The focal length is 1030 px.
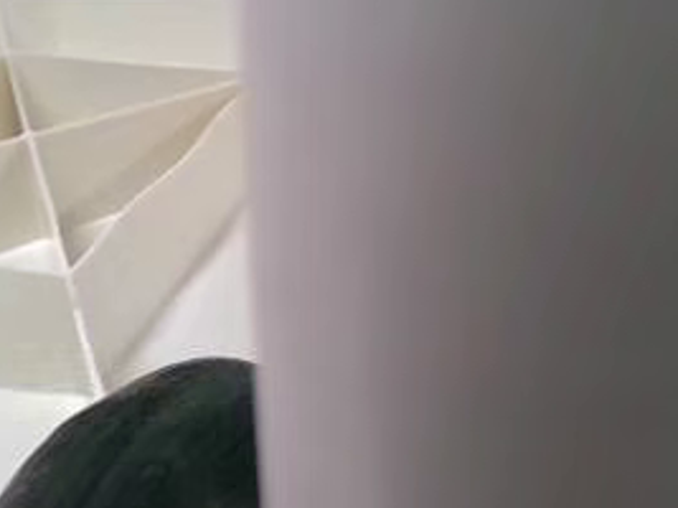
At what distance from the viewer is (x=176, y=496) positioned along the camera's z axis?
71 millimetres

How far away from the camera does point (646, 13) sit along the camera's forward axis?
0.147ft

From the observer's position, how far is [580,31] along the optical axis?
0.046 m

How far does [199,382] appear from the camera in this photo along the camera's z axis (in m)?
0.081

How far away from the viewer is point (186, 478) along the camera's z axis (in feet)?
0.238
